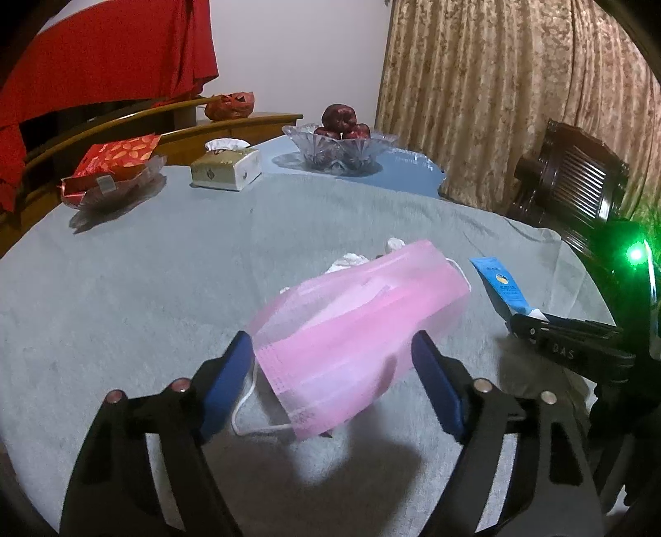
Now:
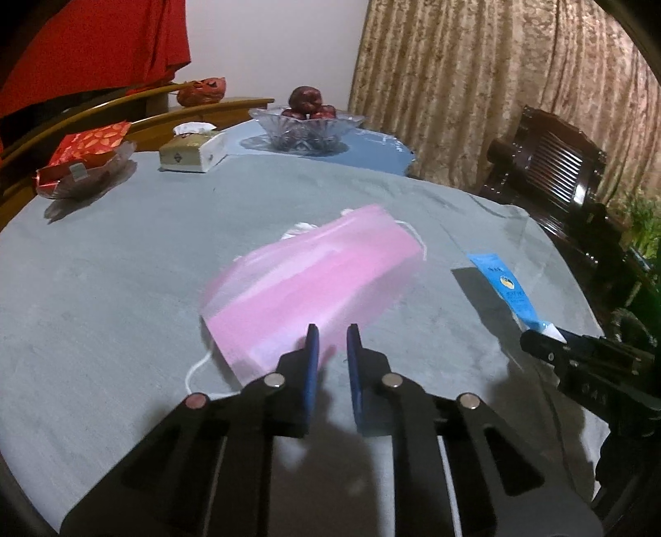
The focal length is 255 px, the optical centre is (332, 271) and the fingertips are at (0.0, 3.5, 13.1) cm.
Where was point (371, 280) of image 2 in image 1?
[425, 317]
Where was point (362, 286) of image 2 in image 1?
[416, 323]
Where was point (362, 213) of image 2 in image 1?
[414, 249]
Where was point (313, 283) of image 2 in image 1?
[370, 318]
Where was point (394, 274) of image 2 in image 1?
[445, 311]
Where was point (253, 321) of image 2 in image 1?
[308, 356]
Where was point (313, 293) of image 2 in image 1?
[370, 329]
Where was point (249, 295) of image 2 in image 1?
[303, 329]
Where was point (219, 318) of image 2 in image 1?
[270, 352]
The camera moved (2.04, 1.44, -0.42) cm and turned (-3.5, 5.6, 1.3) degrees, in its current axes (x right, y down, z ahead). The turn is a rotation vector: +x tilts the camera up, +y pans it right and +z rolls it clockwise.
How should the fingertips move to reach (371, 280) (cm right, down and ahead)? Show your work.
Same point in image 1: (425, 317)
Lens distortion: too large to triangulate
Depth by eye ≈ 17.3 cm
Right of the camera = (x − centre x) × depth ÷ focal length = (371 − 332) × 17.3 ÷ 255 = 2.6 cm
Down from the camera = (y − centre y) × depth ÷ focal length = (280 − 271) × 17.3 ÷ 255 = 0.6 cm
Offset = (right, down, depth) − fingertips = (2.6, 0.6, 17.3) − (0.0, 3.5, 13.1) = (2.6, -2.9, 4.2) cm
If I closed now, would that point be between the fingertips? no
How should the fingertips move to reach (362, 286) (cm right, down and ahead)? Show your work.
Same point in image 1: (416, 323)
Lens distortion: too large to triangulate
Depth by eye ≈ 16.7 cm
Right of the camera = (x − centre x) × depth ÷ focal length = (362 − 332) × 16.7 ÷ 255 = 2.0 cm
Down from the camera = (y − centre y) × depth ÷ focal length = (286 − 271) × 16.7 ÷ 255 = 1.0 cm
Offset = (right, down, depth) − fingertips = (2.0, 1.0, 16.7) − (0.0, 3.5, 13.1) = (2.0, -2.5, 3.6) cm
If I closed now, would that point be between the fingertips? no
